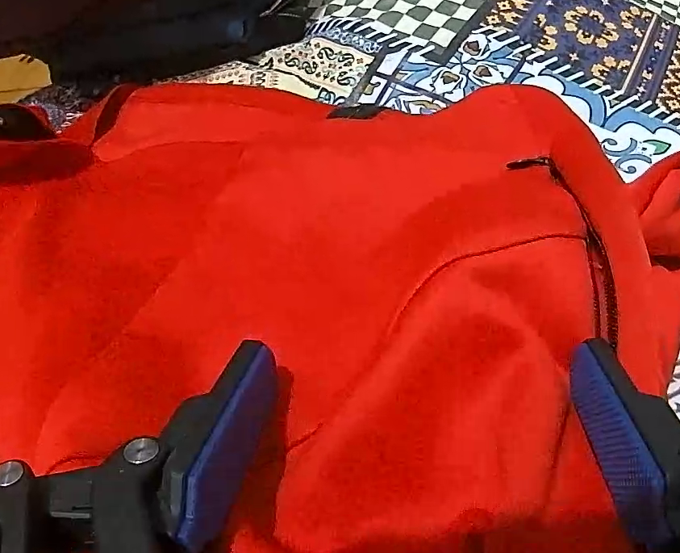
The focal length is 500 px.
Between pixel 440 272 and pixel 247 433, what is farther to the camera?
pixel 440 272

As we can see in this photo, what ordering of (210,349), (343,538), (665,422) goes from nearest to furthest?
(665,422)
(343,538)
(210,349)

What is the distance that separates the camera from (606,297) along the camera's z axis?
12.1cm

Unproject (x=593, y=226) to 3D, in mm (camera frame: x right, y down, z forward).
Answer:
(73, -14, 131)

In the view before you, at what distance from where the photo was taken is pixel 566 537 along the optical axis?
3.44 inches

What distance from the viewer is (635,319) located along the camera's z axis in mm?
111

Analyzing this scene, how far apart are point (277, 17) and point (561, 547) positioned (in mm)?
374

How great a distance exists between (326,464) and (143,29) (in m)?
0.357

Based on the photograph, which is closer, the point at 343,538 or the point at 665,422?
the point at 665,422

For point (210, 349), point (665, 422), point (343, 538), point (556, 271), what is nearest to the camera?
point (665, 422)

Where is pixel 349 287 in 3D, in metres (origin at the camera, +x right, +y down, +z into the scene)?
(0.003, 0.003, 0.147)

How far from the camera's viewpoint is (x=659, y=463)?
0.217 feet

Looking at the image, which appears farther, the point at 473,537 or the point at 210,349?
the point at 210,349

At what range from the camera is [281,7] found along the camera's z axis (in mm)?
347

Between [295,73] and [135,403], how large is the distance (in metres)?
0.272

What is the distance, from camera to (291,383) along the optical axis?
0.430 feet

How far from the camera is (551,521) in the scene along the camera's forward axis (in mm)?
91

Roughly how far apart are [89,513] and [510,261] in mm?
115

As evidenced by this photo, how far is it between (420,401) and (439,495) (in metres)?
0.023

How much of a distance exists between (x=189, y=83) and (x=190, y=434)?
32.6cm

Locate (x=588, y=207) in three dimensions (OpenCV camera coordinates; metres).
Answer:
(0.074, -0.020, 0.134)

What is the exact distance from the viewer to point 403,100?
0.976ft

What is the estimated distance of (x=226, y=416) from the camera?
0.094m
